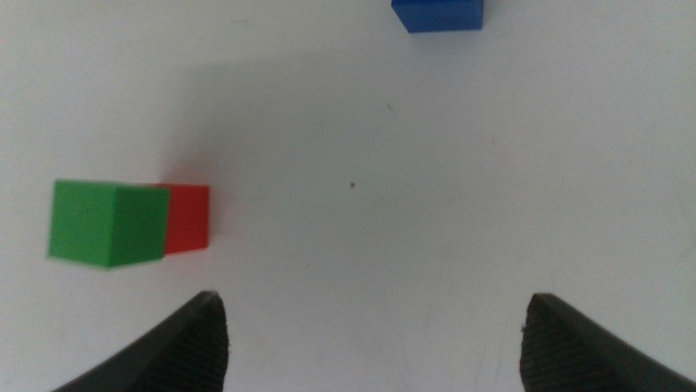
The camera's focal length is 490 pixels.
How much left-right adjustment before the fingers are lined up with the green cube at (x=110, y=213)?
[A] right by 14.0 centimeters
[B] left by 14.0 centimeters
B
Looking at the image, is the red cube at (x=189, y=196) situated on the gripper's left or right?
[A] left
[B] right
A
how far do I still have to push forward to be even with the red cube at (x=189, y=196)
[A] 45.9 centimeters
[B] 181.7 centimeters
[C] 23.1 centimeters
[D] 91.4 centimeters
C
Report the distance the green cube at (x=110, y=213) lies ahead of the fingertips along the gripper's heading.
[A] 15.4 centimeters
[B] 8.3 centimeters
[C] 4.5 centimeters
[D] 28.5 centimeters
A
